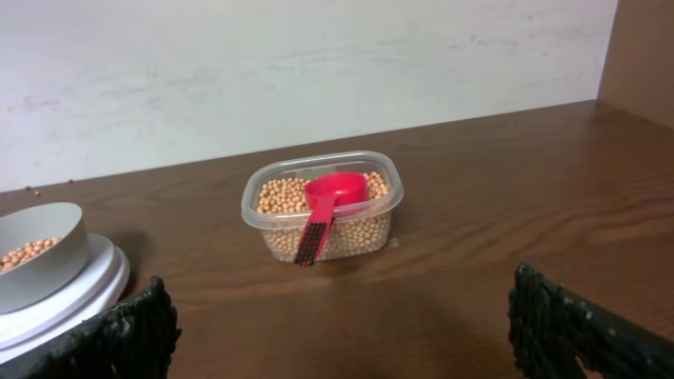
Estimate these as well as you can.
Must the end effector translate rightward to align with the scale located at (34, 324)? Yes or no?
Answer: no
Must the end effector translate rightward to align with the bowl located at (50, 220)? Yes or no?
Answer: no
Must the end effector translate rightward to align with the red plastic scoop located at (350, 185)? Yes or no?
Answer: yes
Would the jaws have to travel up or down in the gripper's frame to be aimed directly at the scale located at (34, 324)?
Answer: down
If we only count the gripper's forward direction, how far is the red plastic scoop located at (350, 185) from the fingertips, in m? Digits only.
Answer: 0.256
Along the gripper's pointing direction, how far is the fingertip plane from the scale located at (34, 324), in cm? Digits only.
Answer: 13.5
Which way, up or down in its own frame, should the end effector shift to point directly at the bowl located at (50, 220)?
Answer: down
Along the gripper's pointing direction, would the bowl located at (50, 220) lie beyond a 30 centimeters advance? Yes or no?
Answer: no
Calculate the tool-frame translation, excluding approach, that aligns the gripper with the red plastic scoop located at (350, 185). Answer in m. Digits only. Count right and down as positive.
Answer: 0.015, 0.076
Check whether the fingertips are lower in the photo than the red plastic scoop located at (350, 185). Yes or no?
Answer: yes
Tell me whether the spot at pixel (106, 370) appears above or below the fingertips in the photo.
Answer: below
